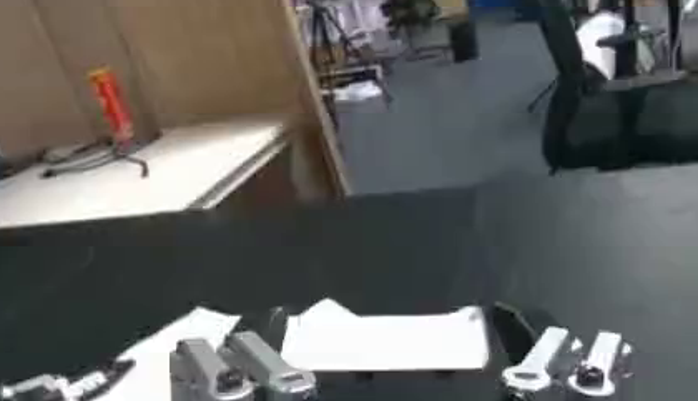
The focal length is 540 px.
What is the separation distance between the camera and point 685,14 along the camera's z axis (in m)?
1.934

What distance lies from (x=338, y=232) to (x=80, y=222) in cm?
57.5

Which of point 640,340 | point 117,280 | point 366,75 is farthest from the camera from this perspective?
point 366,75

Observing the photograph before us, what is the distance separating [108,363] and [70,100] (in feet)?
6.054

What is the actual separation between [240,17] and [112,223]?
2.812ft

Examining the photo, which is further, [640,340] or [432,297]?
[432,297]

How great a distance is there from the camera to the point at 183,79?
66.92 inches

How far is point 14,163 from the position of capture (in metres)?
1.703

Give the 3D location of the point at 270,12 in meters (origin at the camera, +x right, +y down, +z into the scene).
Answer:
(-0.227, -0.542, 1.559)

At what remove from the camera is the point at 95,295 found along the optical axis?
699mm

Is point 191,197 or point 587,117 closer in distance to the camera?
point 191,197

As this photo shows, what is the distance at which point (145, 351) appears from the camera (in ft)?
1.721

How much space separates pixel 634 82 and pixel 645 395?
1.270 m

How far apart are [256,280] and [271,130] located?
2.417 ft

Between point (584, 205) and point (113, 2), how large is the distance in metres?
1.547

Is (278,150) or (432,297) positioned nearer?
(432,297)

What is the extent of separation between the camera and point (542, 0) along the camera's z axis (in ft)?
5.001

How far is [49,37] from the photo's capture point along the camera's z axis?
1.989 m

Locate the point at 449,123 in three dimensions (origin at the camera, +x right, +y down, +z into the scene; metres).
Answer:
(0.700, -0.530, 3.732)

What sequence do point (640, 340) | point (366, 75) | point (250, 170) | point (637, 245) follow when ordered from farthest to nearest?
1. point (366, 75)
2. point (250, 170)
3. point (637, 245)
4. point (640, 340)

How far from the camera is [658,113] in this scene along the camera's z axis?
4.985 ft

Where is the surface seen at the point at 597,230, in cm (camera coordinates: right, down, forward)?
(24.4, 2.9, 52.2)

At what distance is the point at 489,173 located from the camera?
9.217 ft
